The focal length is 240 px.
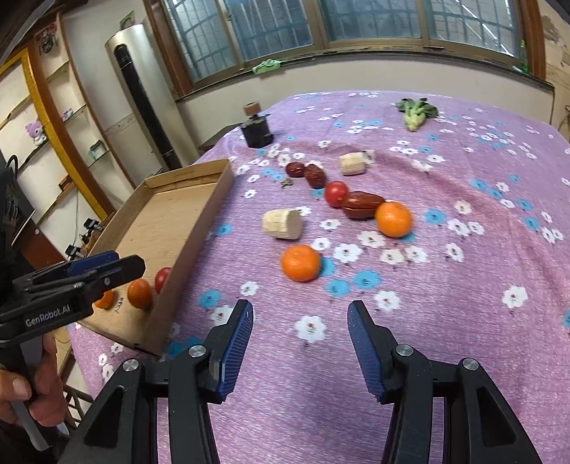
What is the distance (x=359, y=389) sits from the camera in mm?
129

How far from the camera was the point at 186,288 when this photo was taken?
24.1cm

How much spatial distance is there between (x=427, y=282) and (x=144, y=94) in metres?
2.04

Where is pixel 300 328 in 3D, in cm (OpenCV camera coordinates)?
(1.2, 7.5, 17.6)

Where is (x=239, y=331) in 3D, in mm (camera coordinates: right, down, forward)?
(-20, 42, 94)

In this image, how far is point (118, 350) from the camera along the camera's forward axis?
0.641 ft

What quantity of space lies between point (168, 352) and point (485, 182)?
1.387 ft

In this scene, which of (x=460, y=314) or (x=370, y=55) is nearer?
(x=460, y=314)

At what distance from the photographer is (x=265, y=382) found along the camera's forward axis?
15.1 centimetres

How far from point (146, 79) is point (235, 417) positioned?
2.10m

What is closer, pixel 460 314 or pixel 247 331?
pixel 247 331

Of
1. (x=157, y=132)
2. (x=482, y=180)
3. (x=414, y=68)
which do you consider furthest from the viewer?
(x=157, y=132)

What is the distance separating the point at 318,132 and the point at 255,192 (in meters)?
0.20

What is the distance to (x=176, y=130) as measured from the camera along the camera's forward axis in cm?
172.3

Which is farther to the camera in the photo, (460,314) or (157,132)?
(157,132)

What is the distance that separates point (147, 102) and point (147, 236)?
1722 millimetres

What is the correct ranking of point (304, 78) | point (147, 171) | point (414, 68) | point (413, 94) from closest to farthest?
point (413, 94) → point (414, 68) → point (304, 78) → point (147, 171)

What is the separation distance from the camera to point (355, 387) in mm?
131

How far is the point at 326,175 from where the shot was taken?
31.5 cm

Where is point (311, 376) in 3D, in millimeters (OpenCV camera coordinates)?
(18, 103, 146)

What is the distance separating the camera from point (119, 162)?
1584mm

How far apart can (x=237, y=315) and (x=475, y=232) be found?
234 mm

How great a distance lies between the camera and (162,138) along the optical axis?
5.400ft
